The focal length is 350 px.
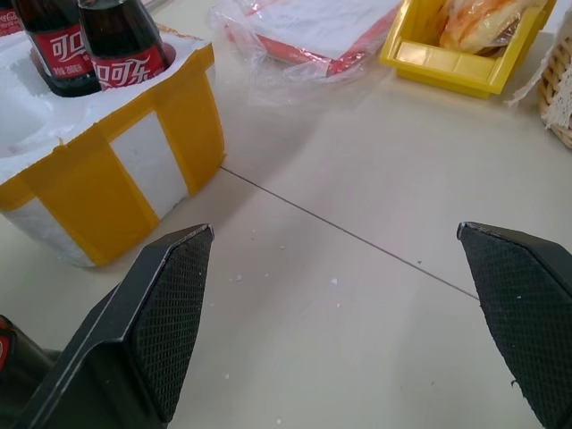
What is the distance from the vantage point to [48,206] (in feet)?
0.65

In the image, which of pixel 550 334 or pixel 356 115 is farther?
pixel 356 115

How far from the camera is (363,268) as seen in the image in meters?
0.24

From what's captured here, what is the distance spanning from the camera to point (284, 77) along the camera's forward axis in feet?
1.24

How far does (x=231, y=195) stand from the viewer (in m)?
0.30

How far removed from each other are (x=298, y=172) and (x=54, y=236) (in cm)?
18.5

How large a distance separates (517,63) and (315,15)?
0.781ft

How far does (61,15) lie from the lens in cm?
23.9

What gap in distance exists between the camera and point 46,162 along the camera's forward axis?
0.18 m

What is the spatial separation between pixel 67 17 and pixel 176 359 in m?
0.27

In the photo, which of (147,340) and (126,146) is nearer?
(147,340)

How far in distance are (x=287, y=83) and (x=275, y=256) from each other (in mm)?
215

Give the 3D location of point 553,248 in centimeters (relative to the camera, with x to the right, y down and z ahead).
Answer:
(5.5, 0.7, 7.2)

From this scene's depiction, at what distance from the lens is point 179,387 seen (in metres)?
0.07

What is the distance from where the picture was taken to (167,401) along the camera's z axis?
0.07m

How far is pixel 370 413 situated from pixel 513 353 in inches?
5.05

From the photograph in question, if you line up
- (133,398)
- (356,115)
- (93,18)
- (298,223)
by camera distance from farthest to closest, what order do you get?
(356,115) → (298,223) → (93,18) → (133,398)

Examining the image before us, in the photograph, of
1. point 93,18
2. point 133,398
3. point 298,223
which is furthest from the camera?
point 298,223

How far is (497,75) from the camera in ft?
1.04

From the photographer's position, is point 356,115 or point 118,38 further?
point 356,115

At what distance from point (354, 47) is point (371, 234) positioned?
9.84 inches

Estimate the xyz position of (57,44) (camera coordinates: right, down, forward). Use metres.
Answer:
(-0.160, -0.121, 0.247)

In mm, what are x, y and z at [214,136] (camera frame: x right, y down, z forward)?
(-56, -64, 288)
